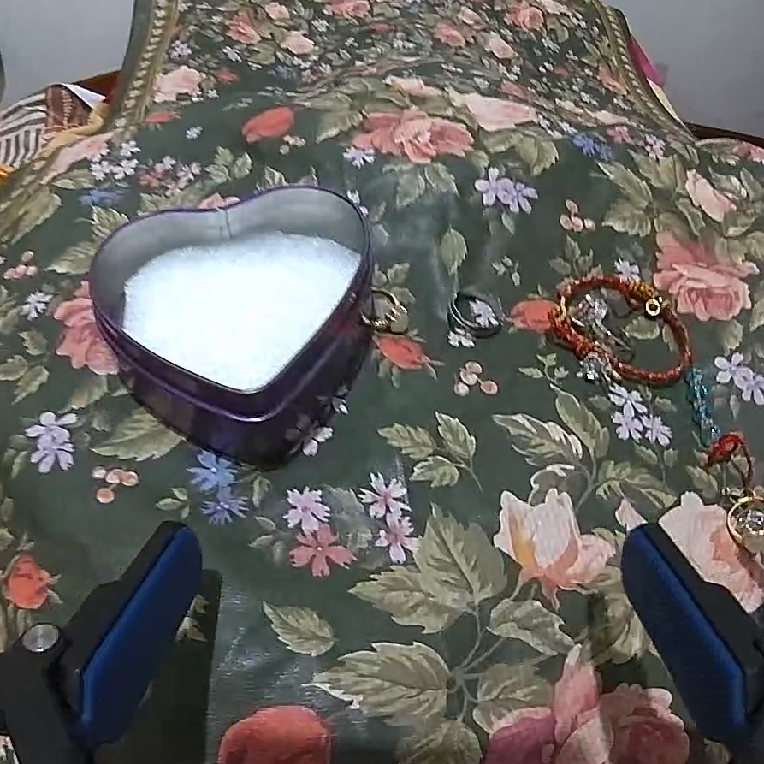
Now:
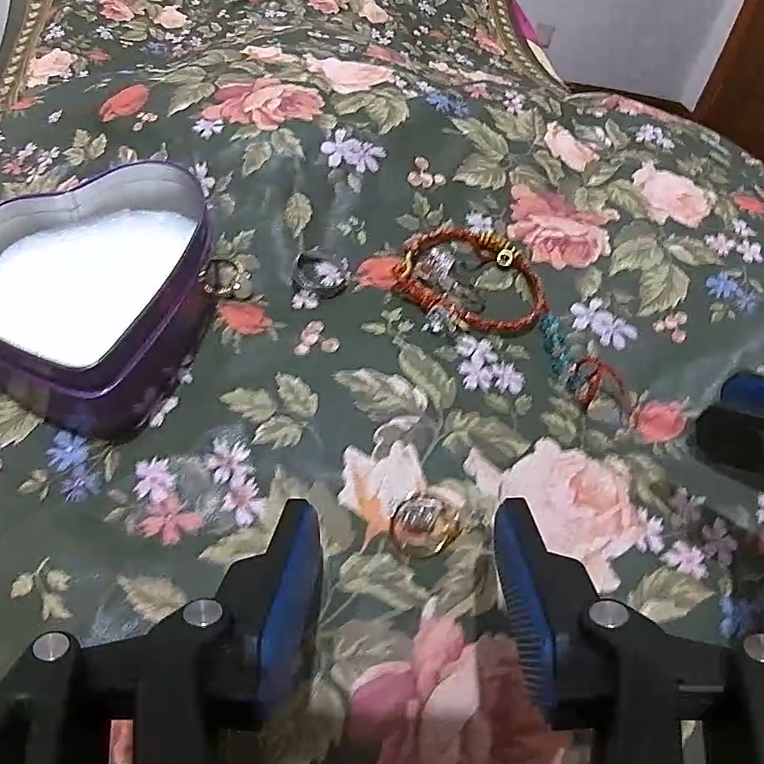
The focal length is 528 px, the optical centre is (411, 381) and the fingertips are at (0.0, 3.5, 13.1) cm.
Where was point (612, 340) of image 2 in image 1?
[752, 396]
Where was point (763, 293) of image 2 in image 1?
out of view
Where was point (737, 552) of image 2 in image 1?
out of view
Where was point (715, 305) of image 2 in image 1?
out of view
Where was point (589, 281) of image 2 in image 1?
[731, 335]
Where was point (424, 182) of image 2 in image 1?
[575, 226]
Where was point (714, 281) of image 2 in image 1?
out of view
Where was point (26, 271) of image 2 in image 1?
[174, 285]
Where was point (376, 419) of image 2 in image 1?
[533, 464]
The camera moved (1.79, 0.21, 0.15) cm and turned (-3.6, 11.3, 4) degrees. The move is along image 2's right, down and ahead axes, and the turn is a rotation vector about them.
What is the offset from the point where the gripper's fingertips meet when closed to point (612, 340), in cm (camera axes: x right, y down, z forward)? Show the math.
In image 1: (752, 396)
Lens distortion: too large to triangulate
Depth by eye ≈ 20.1 cm
Right of the camera ≈ 8.1 cm
Down from the camera ≈ -1.6 cm
From the fingertips = (right, down, depth) - fingertips = (8.1, -1.6, 20.1) - (0.0, 3.5, 13.1) = (8.1, -5.1, 7.0) cm
Between the fingers? no
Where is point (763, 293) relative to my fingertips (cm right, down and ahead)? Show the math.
In image 1: out of view, so can't triangulate
Depth by eye ≈ 18.8 cm
Right of the camera ≈ 15.2 cm
Down from the camera ≈ -3.8 cm
From the fingertips = (right, down, depth) - fingertips = (15.2, -3.8, 18.8) - (0.0, 3.5, 13.1) = (15.2, -7.3, 5.7) cm
Between the fingers? no
